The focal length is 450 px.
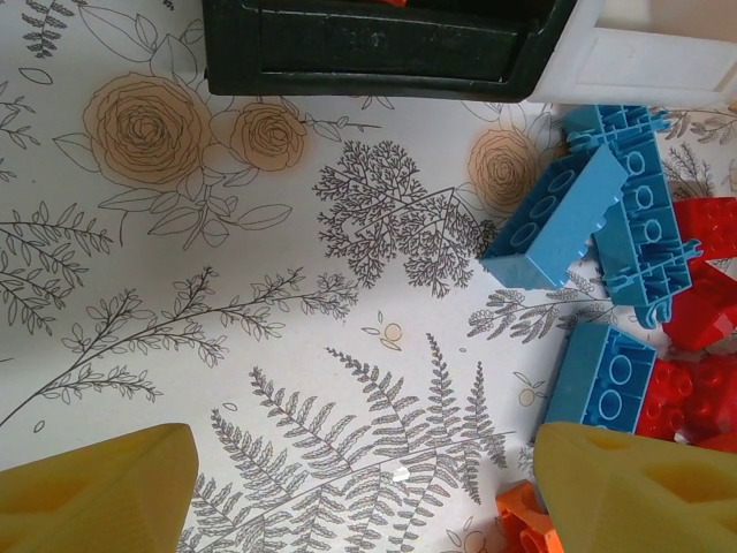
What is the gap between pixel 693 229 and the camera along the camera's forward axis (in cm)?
22.0

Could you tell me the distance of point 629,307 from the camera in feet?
0.750

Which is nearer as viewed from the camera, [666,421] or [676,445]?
[676,445]

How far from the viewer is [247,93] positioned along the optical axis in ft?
0.460

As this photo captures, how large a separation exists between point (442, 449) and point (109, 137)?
17.4cm

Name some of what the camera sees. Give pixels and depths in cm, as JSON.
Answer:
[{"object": "white bin", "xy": [651, 52], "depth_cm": 18.4}, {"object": "black bin", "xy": [369, 52], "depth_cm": 14.3}, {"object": "flower-printed bench", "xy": [173, 287], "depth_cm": 15.6}]

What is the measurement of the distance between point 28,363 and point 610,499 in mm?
164

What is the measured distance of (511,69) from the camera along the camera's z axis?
0.531ft

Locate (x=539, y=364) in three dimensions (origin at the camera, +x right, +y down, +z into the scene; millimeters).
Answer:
(78, 41, 208)

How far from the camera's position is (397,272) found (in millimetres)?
185

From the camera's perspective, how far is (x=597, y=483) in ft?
0.265

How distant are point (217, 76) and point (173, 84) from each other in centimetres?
3.7

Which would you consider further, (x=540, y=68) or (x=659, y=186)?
(x=659, y=186)

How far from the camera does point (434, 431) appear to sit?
189 millimetres

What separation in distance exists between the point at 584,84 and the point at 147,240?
0.175 meters

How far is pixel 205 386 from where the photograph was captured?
15.9cm

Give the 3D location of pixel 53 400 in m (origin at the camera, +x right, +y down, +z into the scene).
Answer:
(-0.103, 0.040, 0.143)
